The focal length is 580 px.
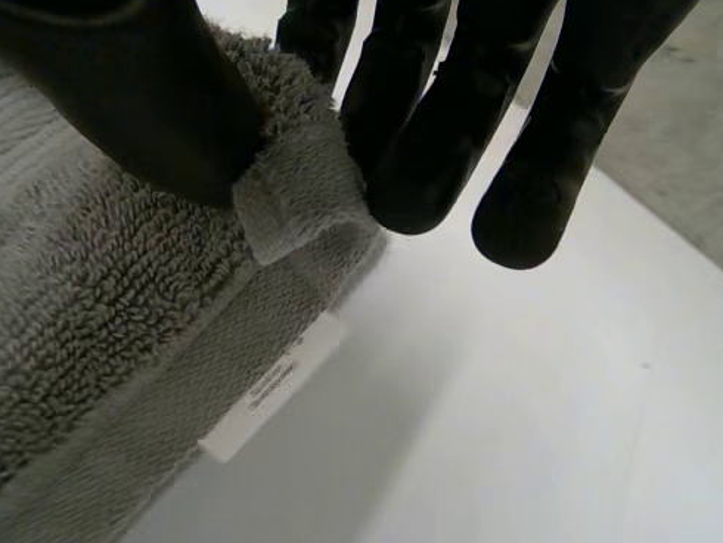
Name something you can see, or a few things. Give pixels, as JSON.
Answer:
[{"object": "white label", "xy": [270, 384]}]

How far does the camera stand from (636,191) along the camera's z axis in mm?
539

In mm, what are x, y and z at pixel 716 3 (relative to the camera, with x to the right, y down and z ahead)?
(272, -205, 454)

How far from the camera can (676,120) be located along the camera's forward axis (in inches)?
19.61

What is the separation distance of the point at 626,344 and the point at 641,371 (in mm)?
17

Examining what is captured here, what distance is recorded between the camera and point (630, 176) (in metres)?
0.535

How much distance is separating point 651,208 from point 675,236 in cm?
3.8

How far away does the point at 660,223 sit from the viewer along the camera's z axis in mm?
515

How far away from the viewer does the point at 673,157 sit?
512 millimetres

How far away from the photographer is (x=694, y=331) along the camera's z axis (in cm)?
41.0

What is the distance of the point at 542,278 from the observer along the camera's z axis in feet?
1.120

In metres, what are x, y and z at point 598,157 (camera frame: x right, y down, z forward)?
(0.216, -0.105, 0.540)

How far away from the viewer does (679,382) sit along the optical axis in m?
0.352
